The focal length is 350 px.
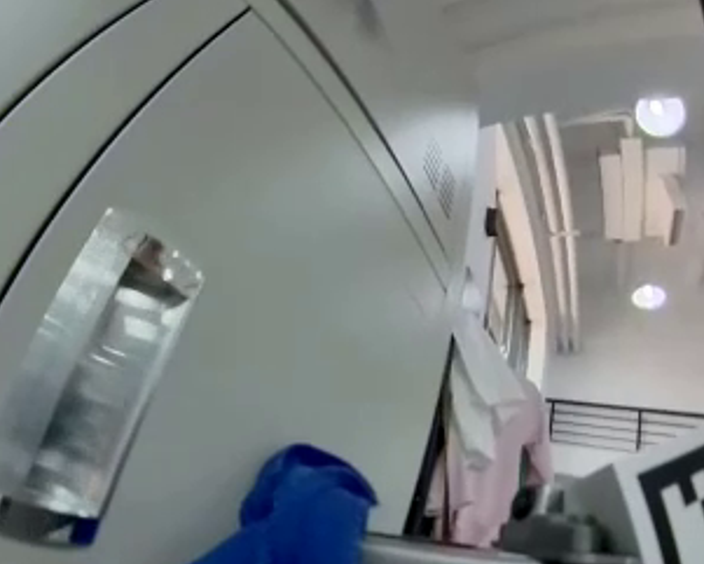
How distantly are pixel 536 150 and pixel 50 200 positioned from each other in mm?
4752

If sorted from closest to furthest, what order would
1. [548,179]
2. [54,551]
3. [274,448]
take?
[54,551] < [274,448] < [548,179]

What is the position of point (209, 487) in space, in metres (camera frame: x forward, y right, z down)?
(0.112, -0.054, 0.078)

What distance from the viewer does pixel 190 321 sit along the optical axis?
0.397 ft

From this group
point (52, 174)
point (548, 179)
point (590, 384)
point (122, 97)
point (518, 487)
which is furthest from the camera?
point (590, 384)

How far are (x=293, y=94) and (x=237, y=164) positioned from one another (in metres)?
0.067

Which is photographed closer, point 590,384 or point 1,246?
point 1,246

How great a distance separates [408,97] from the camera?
327 millimetres

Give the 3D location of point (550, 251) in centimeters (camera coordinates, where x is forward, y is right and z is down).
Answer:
(501.3, 277.5, -54.4)

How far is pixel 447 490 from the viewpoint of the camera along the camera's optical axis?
2.372 feet

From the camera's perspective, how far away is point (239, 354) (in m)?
0.137

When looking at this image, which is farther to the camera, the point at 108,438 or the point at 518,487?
the point at 518,487

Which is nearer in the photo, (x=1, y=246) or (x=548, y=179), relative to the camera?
(x=1, y=246)

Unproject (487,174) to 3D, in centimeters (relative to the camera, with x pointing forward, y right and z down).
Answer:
(270.2, 98.6, -81.1)

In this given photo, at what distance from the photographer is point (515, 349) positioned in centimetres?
501.7

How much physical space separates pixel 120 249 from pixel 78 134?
0.136ft

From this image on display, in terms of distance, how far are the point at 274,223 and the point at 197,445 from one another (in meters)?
0.104

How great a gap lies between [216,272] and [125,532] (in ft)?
0.338

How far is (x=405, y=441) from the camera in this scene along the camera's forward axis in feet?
0.823

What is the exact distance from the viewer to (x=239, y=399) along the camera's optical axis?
0.133 metres

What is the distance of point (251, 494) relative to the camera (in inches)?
4.86

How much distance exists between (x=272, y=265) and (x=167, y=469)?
9.8 centimetres

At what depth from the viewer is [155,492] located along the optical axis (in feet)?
0.307
